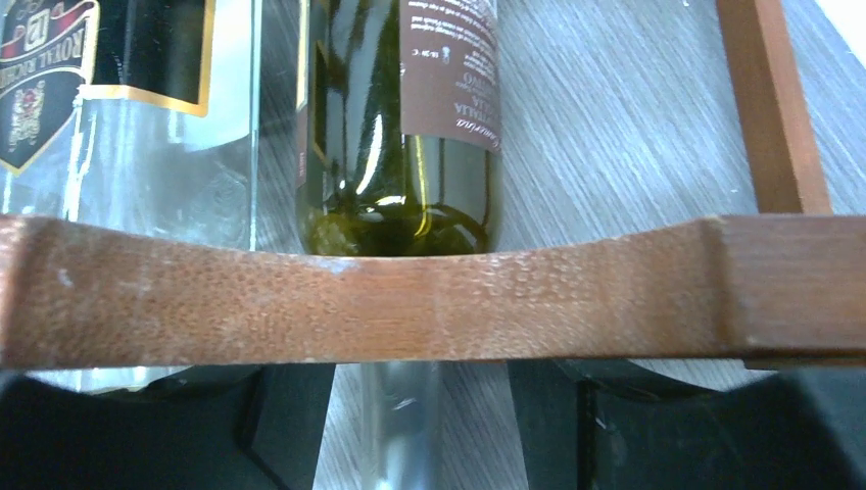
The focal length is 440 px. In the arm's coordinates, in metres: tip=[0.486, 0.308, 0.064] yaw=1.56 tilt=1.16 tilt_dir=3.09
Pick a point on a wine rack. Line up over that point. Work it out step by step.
Wine rack: at (409, 295)
Spot straight below the gripper: (410, 320)
Error right in the picture ≈ -0.008 m
Error up in the picture ≈ -0.014 m, after correcting for the viewing angle (in raw pixels, the point is above the landing spot)
Picture right, in the arm's axes = (cos(yaw), sin(yaw)) = (cos(1.56), sin(1.56)) = (0.011, 1.000)
Picture up, in the arm's axes = (-sin(yaw), cos(yaw)) = (-1.000, 0.011)
Move = error right · picture right + error up · picture up = -0.008 · (0.011, 1.000) + (-0.014) · (-1.000, 0.011) = (0.014, -0.008) m
Target = tip + move = (0.486, 0.308) + (0.014, -0.008) = (0.500, 0.300) m
Length of the move = √(0.014² + (-0.008)²) = 0.016 m
Lined up to begin with (within 0.02 m)? 0.016 < 0.02, so yes
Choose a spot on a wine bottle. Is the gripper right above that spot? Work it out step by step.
Wine bottle: at (399, 132)
Spot straight below the gripper: (410, 320)
Error right in the picture ≈ -0.008 m
Error up in the picture ≈ 0.045 m
Picture right, in the arm's axes = (cos(yaw), sin(yaw)) = (cos(1.56), sin(1.56)) = (0.011, 1.000)
Picture up, in the arm's axes = (-sin(yaw), cos(yaw)) = (-1.000, 0.011)
Move = error right · picture right + error up · picture up = -0.008 · (0.011, 1.000) + 0.045 · (-1.000, 0.011) = (-0.045, -0.008) m
Target = tip + move = (0.486, 0.308) + (-0.045, -0.008) = (0.441, 0.300) m
Length of the move = √((-0.045)² + (-0.008)²) = 0.046 m
Lined up (within 0.02 m)? 0.046 ≥ 0.02, so no
